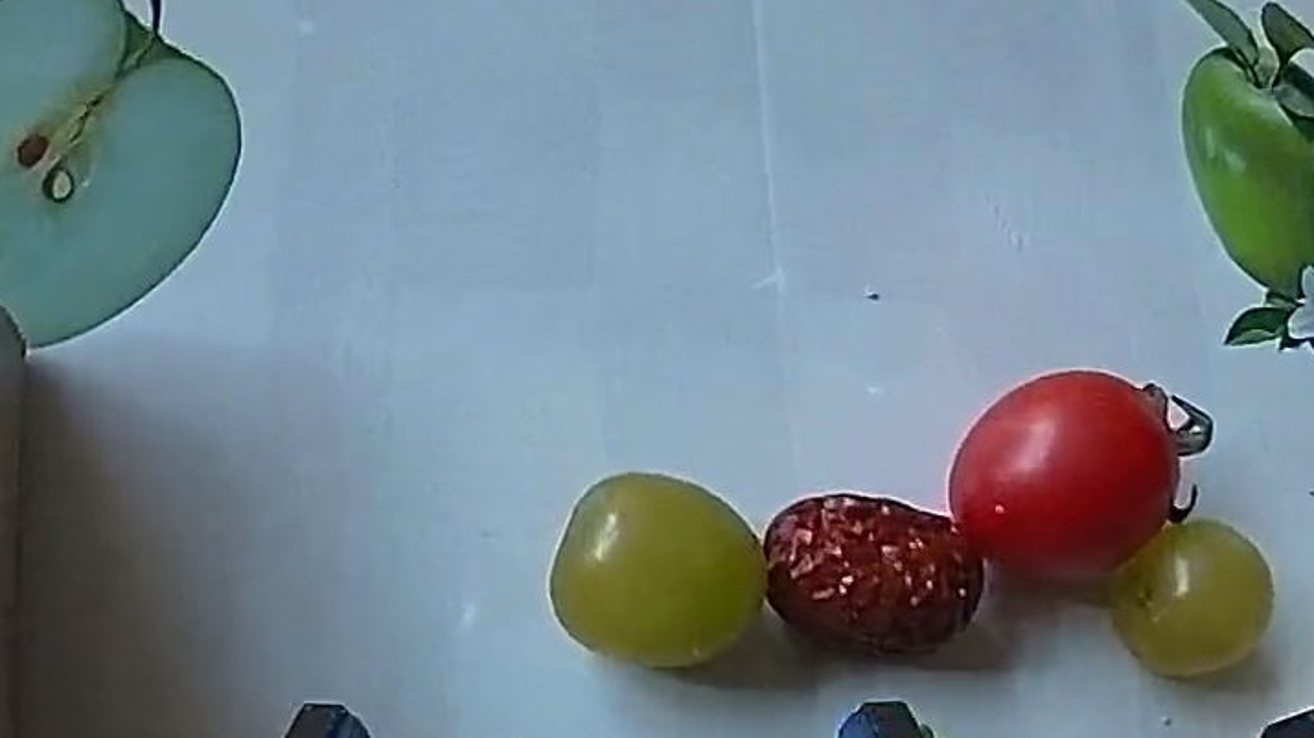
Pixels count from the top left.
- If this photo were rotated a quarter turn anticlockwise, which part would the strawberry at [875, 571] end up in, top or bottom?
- Top.
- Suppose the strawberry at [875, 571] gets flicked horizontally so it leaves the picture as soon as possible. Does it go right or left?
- Right.
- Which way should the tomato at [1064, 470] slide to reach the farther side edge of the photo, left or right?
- Left.
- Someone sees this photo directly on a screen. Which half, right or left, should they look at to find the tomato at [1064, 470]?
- Right.
